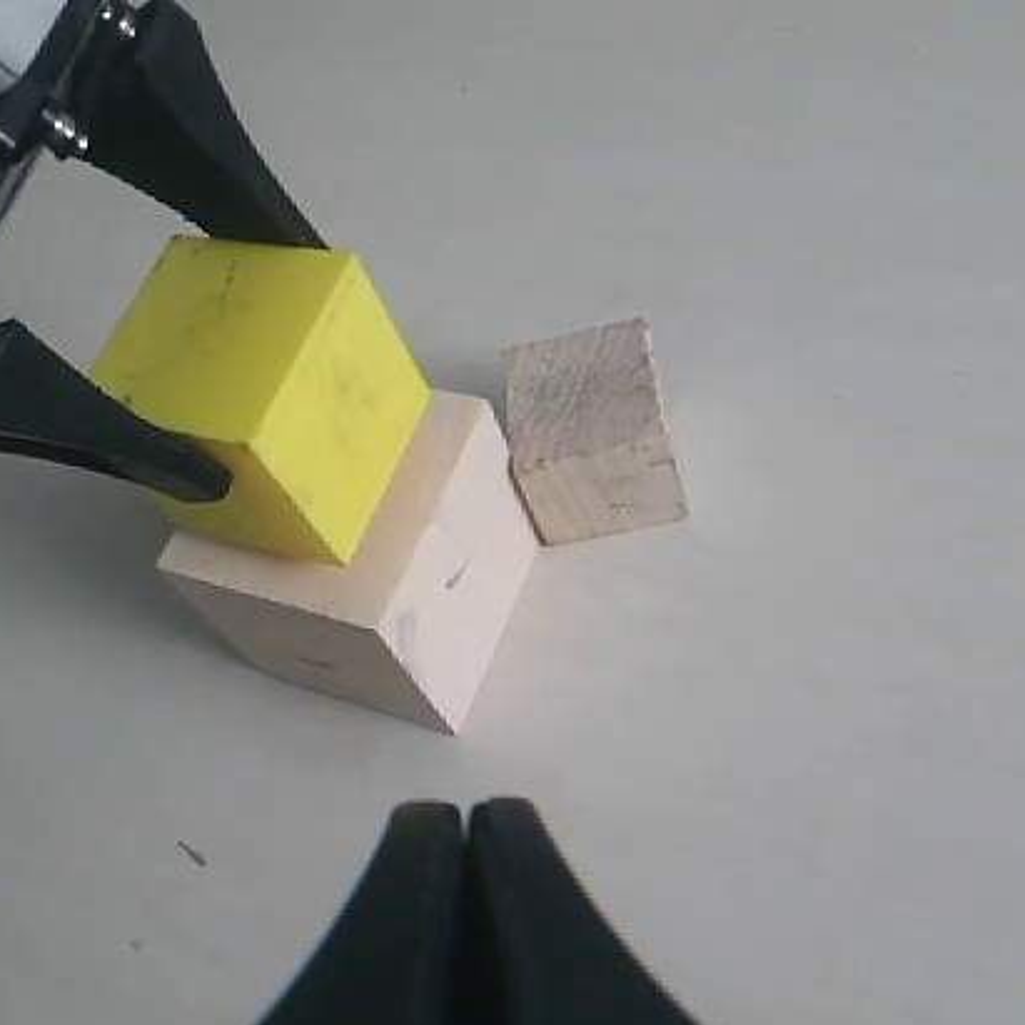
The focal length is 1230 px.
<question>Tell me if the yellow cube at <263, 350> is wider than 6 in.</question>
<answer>no</answer>
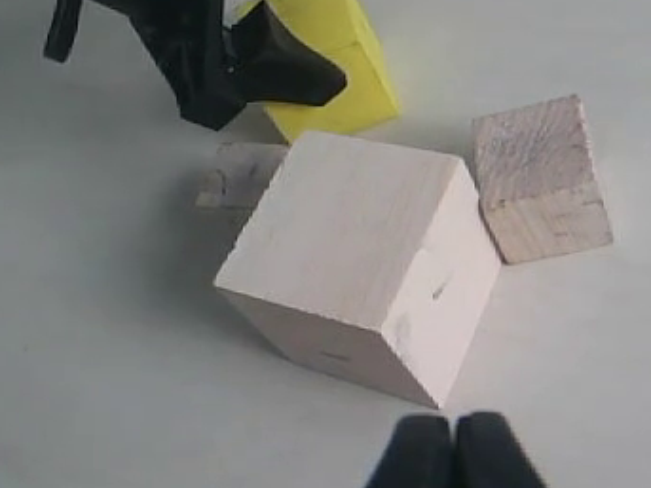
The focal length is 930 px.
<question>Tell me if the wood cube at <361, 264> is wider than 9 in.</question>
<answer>no</answer>
